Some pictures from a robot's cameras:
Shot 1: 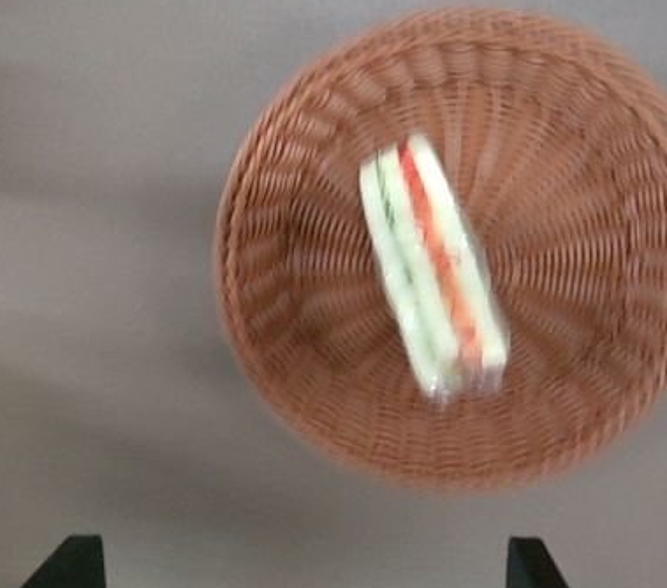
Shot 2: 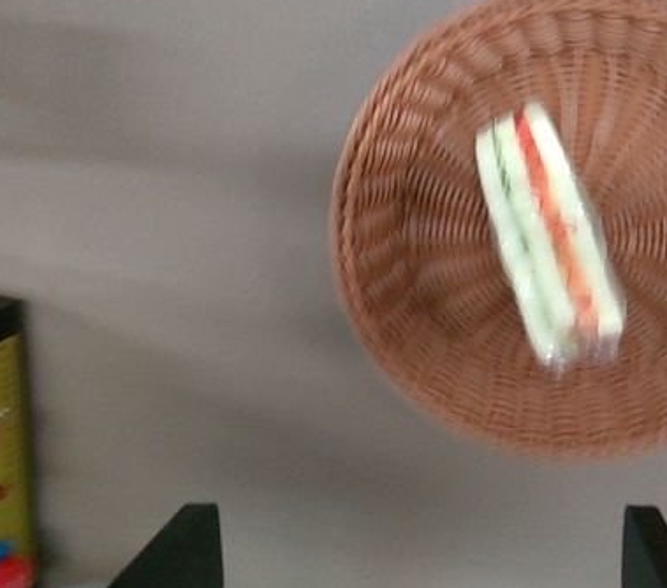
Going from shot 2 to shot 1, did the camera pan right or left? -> right
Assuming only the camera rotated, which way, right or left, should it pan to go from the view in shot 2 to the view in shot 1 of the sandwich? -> right
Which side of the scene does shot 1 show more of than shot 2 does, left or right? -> right
